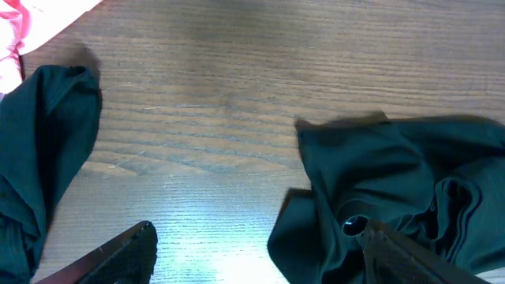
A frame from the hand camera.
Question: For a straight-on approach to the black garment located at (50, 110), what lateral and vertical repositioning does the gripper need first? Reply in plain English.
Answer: Lining up the fingers on the black garment located at (50, 110) means moving them 16.4 cm to the left and 0.5 cm up.

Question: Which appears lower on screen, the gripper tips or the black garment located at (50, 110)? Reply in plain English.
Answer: In the image, the gripper tips appear lower than the black garment located at (50, 110).

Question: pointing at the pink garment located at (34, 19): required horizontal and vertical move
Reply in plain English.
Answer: The sideways and vertical offset from the gripper's axis to the pink garment located at (34, 19) is 20.6 cm to the left and 7.1 cm up.

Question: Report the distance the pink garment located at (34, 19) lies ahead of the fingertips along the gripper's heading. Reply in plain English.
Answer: In the pointing direction, the distance still to close between the jaws and the pink garment located at (34, 19) is 19.3 cm.

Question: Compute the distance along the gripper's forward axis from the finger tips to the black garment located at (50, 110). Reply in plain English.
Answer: The black garment located at (50, 110) lies ahead of the gripper tips, along the gripper axis, by 12.4 cm.

